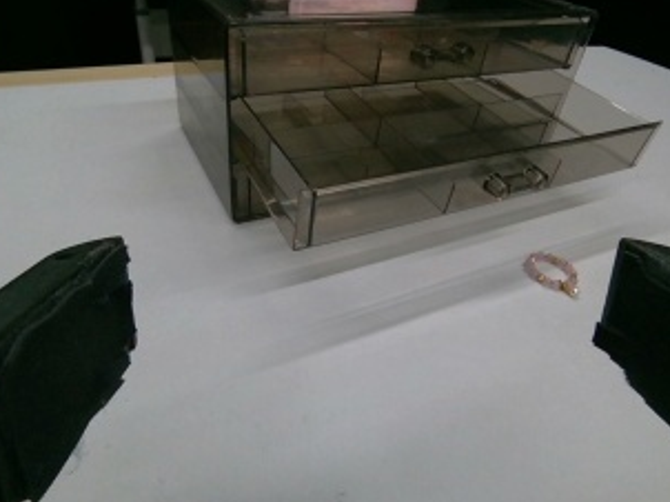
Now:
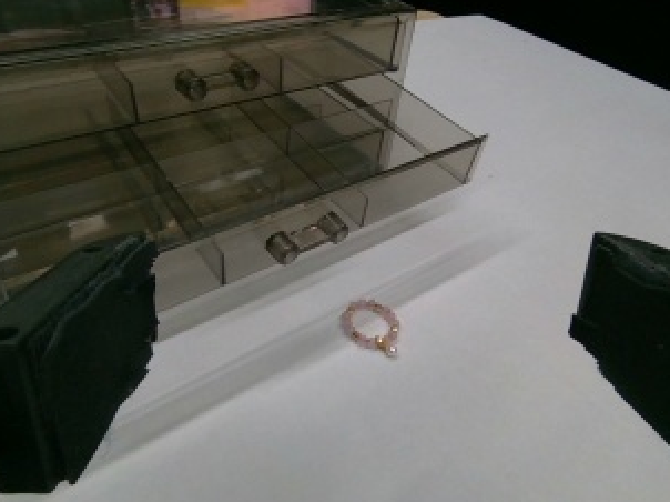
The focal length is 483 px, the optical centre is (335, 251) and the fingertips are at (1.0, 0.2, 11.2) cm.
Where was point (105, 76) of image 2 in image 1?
[366, 41]
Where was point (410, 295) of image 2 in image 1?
[582, 255]
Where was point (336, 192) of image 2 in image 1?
[536, 148]
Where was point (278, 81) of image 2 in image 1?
[480, 63]
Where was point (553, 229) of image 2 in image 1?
out of view
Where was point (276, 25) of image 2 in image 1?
[491, 15]
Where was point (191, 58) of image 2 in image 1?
[427, 34]
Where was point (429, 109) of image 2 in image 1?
[599, 99]
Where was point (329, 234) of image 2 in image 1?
[532, 183]
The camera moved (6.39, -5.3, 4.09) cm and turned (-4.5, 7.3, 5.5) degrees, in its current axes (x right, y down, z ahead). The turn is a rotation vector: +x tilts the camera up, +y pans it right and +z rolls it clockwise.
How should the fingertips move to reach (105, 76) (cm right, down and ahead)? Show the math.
Same point in image 1: (366, 41)
Lens distortion: small
With the camera's turn undone = (366, 41) rotated by (4.5, -7.3, -5.5) degrees = (281, -6)
Shift in x = 281 − 105 = 176 px
Pixels from centre = 281 − 335 = -54 px
Depth = (focal length × move right − pixels from centre × move ahead) / shift = (483 × 6.39 − (-54) × 4.09) / 176 = (3086.37 − (-220.86)) / 176 = 3307.23 / 176 = 18.8 cm
Right of the camera = (x − centre x) × depth / focal length = (105 − 335) × 18.8 / 483 = -9.0 cm
Down from the camera = (y − centre y) × depth / focal length = (76 − 251) × 18.8 / 483 = -6.8 cm
From the fingertips = (right, down, depth) − fingertips = (-9.0, -6.8, 18.8) − (1.0, 0.2, 11.2) = (-10.0, -7.0, 7.6) cm
If I closed now, would that point be between the fingertips? no
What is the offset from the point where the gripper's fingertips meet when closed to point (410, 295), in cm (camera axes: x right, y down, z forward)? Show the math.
Same point in image 1: (582, 255)
Lens distortion: small
With the camera's turn undone = (582, 255) rotated by (4.5, -7.3, -5.5) degrees = (507, 198)
Shift in x = 507 − 410 = 97 px
Pixels from centre = 507 − 335 = 172 px
Depth = (focal length × move right − pixels from centre × move ahead) / shift = (483 × 6.39 − 172 × 4.09) / 97 = (3086.37 − 703.48) / 97 = 2382.89 / 97 = 24.6 cm
Right of the camera = (x − centre x) × depth / focal length = (410 − 335) × 24.6 / 483 = 3.8 cm
Down from the camera = (y − centre y) × depth / focal length = (295 − 251) × 24.6 / 483 = 2.2 cm
From the fingertips = (right, down, depth) − fingertips = (3.8, 2.2, 24.6) − (1.0, 0.2, 11.2) = (2.8, 2.0, 13.4) cm
If I closed now, would that point be between the fingertips? no
